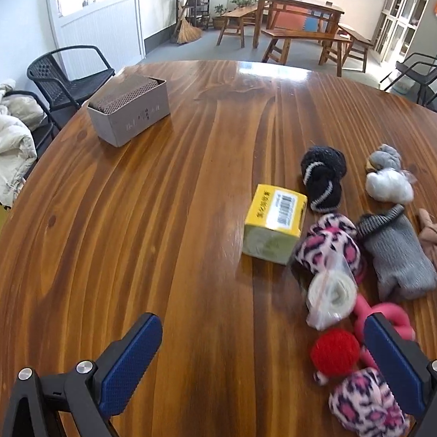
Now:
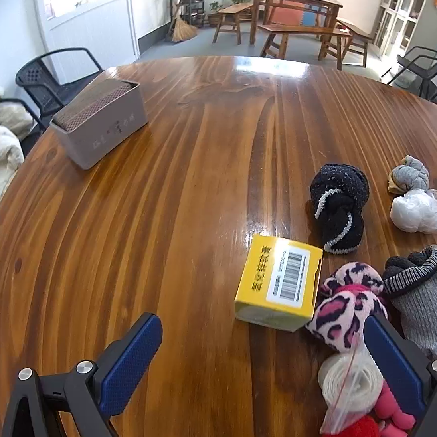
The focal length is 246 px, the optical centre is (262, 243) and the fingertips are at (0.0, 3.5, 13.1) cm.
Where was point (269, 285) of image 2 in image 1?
[268, 214]
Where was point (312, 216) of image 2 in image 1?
[301, 184]
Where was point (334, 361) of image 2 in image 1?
[316, 277]
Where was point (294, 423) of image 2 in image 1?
[288, 340]
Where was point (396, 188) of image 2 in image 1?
[372, 169]
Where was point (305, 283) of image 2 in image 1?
[294, 215]
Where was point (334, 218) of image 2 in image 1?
[318, 183]
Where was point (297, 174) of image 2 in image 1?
[291, 156]
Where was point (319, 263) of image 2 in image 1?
[304, 205]
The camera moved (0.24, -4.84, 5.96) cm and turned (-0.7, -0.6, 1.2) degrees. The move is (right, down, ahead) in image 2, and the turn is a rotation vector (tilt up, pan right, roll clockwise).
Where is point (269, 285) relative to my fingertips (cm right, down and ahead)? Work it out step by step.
Match in image 1: (268, 214)
Lens distortion: small
With the camera's turn undone = (268, 214) rotated by (0.7, 0.6, -1.2) degrees = (270, 211)
Shift in y = 211 − 285 = -74 px
Pixels from centre = 211 − 243 = -32 px
Depth = (focal length × move down − pixels from centre × move ahead) / shift = (246 × (-4.84) − (-32) × 5.96) / (-74) = (-1190.64 − (-190.72)) / (-74) = -999.92 / (-74) = 13.5 cm
Right of the camera = (x − centre x) × depth / focal length = (269 − 262) × 13.5 / 246 = 0.4 cm
Down from the camera = (y − centre y) × depth / focal length = (285 − 243) × 13.5 / 246 = 2.3 cm
From the fingertips = (right, down, depth) − fingertips = (0.4, 2.3, 13.5) − (0.0, 3.5, 13.1) = (0.4, -1.2, 0.4) cm
Would closing now pinch that exact spot? maybe
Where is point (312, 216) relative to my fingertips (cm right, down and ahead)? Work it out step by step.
Match in image 1: (301, 184)
Lens distortion: small
With the camera's turn undone = (301, 184) rotated by (0.7, 0.6, -1.2) degrees = (302, 180)
Shift in y = 180 − 216 = -36 px
Pixels from centre = 180 − 243 = -63 px
Depth = (focal length × move down − pixels from centre × move ahead) / shift = (246 × (-4.84) − (-63) × 5.96) / (-36) = (-1190.64 − (-375.48)) / (-36) = -815.16 / (-36) = 22.6 cm
Right of the camera = (x − centre x) × depth / focal length = (312 − 262) × 22.6 / 246 = 4.6 cm
Down from the camera = (y − centre y) × depth / focal length = (216 − 243) × 22.6 / 246 = -2.5 cm
From the fingertips = (right, down, depth) − fingertips = (4.6, -2.5, 22.6) − (0.0, 3.5, 13.1) = (4.6, -6.0, 9.5) cm
Would closing now pinch that exact spot? no
